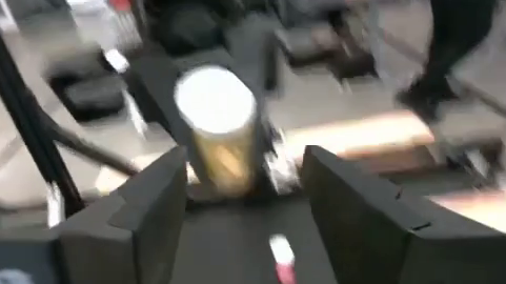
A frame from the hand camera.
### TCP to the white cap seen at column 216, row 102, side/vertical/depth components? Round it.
Move 0 inches left, 0 inches up and 1 inch forward.

